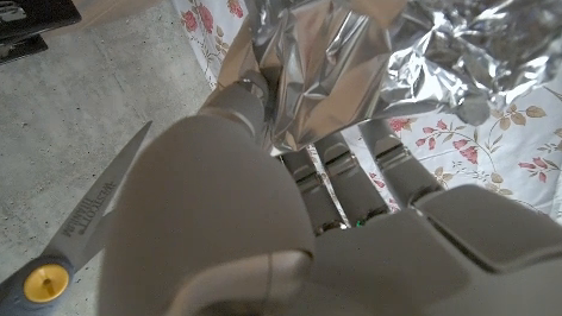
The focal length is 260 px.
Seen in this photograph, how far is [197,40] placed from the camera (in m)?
0.81

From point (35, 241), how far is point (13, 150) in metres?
0.21

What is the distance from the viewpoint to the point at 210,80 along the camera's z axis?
35.17 inches

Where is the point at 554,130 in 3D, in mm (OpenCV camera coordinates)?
(428, -40, 399)

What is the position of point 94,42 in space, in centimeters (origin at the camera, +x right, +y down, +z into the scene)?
(-49.8, -28.5, 73.9)

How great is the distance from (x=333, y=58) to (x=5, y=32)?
0.964 ft

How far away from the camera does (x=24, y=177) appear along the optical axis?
0.65 metres

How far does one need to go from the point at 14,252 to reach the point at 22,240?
2.6cm

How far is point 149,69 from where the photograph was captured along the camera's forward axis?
846 millimetres

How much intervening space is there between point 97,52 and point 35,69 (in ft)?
0.46

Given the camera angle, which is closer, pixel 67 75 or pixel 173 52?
pixel 67 75

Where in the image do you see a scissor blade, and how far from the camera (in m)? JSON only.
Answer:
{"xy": [95, 210], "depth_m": 0.155}

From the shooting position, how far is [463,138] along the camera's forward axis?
49.5 cm

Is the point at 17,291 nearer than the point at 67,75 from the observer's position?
Yes

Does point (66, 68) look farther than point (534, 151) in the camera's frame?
Yes

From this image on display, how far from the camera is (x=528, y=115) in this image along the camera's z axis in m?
0.41

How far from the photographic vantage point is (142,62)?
0.83 meters

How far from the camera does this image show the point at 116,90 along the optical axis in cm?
78.3
